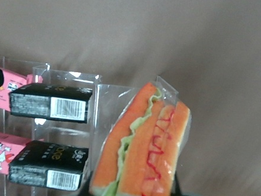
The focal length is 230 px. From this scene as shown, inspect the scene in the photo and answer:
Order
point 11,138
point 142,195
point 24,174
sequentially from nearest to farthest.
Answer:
1. point 142,195
2. point 24,174
3. point 11,138

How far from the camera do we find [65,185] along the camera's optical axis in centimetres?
23.8

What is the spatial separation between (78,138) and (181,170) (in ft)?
0.596

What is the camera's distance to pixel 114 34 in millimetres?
345

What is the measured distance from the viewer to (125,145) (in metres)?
0.148

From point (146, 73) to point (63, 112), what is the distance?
0.167m

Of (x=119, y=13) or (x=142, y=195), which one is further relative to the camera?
(x=119, y=13)

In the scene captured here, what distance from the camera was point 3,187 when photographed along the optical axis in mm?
399

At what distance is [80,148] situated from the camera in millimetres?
275

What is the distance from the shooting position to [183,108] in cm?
18.3

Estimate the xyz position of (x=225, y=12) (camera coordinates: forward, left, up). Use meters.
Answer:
(0.332, -0.143, 0.129)

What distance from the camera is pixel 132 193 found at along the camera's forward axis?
12.1 centimetres

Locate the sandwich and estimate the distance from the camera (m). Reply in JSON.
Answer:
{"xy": [141, 160], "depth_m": 0.136}

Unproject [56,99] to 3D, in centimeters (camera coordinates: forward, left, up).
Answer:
(22.2, 6.9, -0.2)

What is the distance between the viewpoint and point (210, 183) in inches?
15.32

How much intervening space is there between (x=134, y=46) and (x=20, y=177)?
0.226 meters

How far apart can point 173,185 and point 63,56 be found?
284mm

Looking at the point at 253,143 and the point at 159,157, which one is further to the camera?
the point at 253,143
